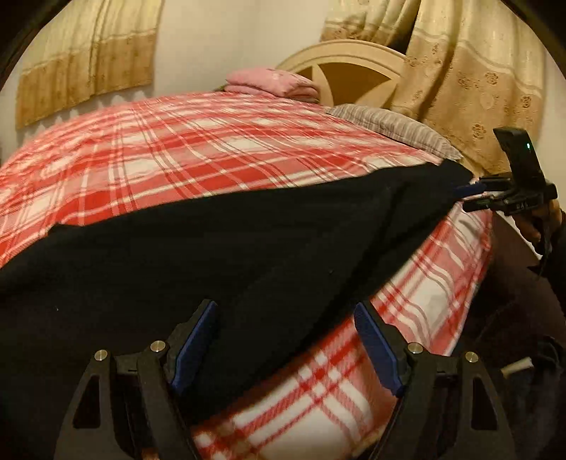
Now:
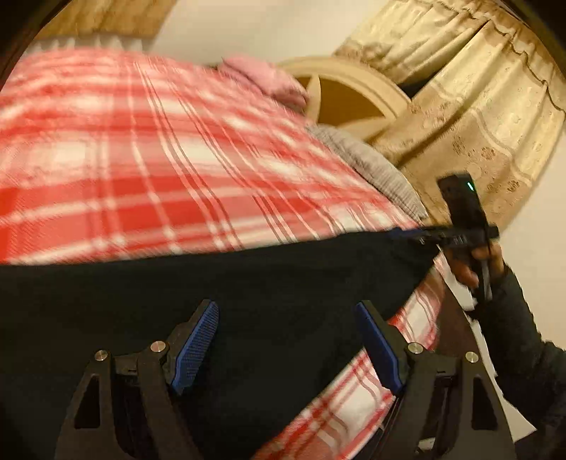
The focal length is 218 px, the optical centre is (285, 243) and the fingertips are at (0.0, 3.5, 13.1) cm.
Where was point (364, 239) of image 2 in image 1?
[397, 171]
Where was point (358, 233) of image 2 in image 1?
[389, 168]
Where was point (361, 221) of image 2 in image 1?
[392, 162]
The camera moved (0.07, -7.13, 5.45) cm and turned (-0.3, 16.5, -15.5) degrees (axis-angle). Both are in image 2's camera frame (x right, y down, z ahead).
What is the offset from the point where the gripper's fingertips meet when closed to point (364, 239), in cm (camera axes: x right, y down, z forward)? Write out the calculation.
Match in image 1: (397, 171)
Lens distortion: too large to triangulate
Depth by eye ≈ 29.4 cm
Right of the camera ≈ 11.3 cm
Down from the camera ≈ -0.6 cm
Offset = (right, down, depth) − fingertips = (11.3, -0.6, 29.4) − (0.0, 3.5, 13.1) = (11.3, -4.1, 16.3) cm
Between the fingers? no
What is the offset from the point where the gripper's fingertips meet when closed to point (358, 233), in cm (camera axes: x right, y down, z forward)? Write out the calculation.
Match in image 1: (389, 168)
Lens distortion: too large to triangulate
Depth by eye ≈ 30.0 cm
Right of the camera ≈ 10.4 cm
Down from the camera ≈ -1.5 cm
Offset = (right, down, depth) − fingertips = (10.4, -1.5, 30.0) − (0.0, 3.5, 13.1) = (10.4, -5.0, 16.9) cm
Between the fingers? no
